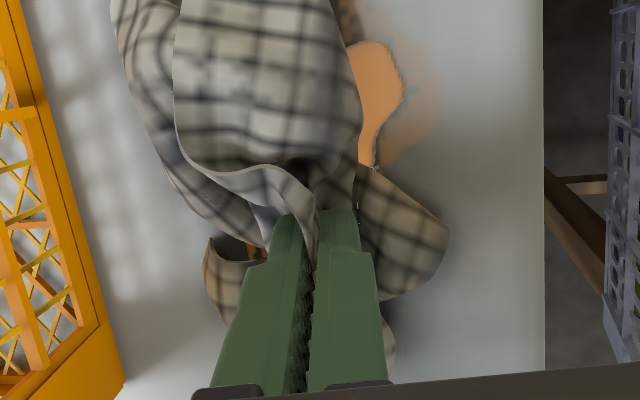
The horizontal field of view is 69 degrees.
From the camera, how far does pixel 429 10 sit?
5.25 inches

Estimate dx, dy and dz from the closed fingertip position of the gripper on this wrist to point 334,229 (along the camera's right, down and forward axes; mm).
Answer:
(4, -4, -20)

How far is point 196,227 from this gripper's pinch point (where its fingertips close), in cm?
4.8

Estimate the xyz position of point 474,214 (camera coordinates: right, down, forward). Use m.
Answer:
(0.049, 0.005, 0.147)

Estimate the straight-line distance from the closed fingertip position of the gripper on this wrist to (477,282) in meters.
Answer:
0.05

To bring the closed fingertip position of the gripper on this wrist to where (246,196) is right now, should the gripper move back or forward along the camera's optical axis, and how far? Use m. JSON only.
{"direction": "back", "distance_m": 0.023}

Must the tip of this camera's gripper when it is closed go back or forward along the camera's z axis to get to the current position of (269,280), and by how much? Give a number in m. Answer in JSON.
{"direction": "back", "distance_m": 0.039}

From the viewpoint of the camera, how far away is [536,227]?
0.15m

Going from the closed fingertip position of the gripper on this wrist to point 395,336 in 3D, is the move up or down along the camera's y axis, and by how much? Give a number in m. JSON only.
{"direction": "down", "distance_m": 0.036}

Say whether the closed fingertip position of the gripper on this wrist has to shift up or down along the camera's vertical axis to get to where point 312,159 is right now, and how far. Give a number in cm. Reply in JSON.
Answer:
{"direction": "up", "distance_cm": 2.4}

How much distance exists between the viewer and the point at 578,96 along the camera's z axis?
796 mm

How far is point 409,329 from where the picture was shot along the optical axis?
0.16 metres

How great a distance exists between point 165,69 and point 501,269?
0.12 m

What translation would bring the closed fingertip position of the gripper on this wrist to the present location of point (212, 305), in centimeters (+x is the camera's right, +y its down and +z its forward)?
(-4.1, 2.8, 2.6)

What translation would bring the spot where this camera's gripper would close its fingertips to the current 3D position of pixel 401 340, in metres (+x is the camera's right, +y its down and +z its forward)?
(0.029, 0.037, 0.013)

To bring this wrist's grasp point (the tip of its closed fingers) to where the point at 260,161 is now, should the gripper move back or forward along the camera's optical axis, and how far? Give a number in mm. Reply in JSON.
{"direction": "back", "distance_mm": 22}

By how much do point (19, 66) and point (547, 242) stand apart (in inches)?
35.46

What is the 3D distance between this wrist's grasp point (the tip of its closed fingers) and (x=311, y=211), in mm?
29

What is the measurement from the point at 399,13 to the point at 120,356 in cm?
17.0

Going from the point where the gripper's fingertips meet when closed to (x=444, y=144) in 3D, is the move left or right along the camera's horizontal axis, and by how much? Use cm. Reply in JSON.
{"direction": "right", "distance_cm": 3.8}
